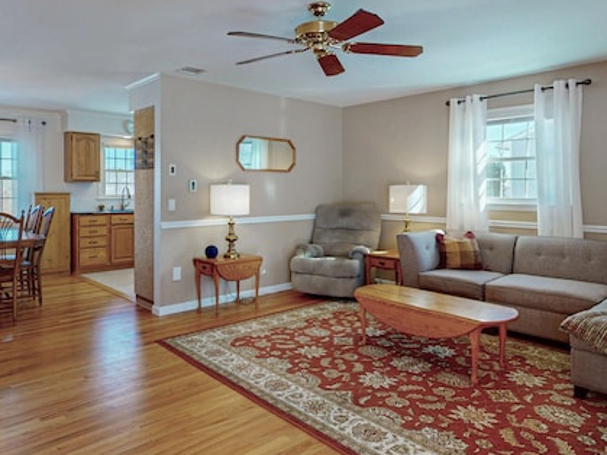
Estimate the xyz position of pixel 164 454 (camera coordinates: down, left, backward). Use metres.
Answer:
(1.09, 0.68, -2.16)

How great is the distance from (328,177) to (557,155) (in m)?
2.75

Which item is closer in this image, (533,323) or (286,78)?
(533,323)

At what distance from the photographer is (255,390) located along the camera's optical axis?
286cm

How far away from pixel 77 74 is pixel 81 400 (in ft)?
10.6

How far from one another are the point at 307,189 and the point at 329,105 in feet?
3.94

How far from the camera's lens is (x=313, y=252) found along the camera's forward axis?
17.9ft

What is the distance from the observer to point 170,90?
4.43 meters

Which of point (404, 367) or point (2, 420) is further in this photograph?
point (404, 367)

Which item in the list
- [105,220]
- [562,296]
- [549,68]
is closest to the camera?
[562,296]

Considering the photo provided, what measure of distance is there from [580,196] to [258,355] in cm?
330

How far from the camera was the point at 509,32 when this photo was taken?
11.2 feet

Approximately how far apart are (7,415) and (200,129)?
10.2ft

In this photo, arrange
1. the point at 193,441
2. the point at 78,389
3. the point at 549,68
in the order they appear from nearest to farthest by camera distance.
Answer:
the point at 193,441
the point at 78,389
the point at 549,68

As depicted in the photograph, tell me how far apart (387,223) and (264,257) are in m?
1.67

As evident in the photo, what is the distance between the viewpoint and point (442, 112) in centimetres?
529

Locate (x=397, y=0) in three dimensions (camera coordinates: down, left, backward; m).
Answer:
(-1.39, -0.57, -2.78)

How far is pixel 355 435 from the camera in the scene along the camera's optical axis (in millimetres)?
2373

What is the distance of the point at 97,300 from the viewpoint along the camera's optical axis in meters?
5.05

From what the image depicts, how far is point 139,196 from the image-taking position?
4.79 m

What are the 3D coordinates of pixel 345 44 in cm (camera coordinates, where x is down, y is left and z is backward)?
(-117, -26, -290)

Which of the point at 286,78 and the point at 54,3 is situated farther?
the point at 286,78

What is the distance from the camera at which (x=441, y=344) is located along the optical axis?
12.4 ft
